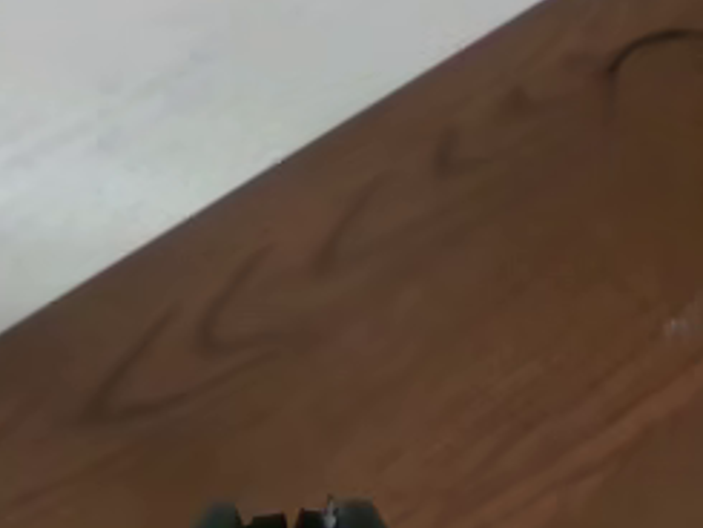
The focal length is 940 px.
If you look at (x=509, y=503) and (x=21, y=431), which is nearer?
(x=509, y=503)

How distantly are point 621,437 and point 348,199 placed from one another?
0.895 ft

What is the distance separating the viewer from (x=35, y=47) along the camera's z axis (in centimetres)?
55.0

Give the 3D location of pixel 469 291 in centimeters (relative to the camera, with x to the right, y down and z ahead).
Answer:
(8.5, 1.9, 69.4)

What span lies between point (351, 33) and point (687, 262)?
30.6 centimetres

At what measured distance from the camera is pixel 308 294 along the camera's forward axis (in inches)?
27.53

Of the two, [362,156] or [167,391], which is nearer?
[167,391]

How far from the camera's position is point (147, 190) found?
69.4 centimetres

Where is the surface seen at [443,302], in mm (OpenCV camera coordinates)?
(65, 28, 689)

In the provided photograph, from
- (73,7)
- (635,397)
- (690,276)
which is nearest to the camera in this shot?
(73,7)

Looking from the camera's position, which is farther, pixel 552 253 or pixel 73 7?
pixel 552 253

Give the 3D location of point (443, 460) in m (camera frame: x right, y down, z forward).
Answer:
(0.058, 0.127, 0.619)

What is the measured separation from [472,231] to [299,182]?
145mm

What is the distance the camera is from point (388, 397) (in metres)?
0.647

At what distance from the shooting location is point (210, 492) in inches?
24.11

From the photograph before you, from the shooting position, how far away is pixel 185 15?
0.611m

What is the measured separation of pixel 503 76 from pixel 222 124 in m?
0.267

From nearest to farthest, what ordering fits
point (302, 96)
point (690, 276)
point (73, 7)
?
point (73, 7) → point (690, 276) → point (302, 96)

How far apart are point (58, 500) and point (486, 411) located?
291 millimetres

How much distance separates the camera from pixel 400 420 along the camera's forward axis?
63.7 cm

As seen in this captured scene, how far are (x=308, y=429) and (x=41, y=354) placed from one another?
0.210 m

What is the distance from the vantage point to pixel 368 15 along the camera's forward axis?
2.403ft

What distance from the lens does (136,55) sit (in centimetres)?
60.6
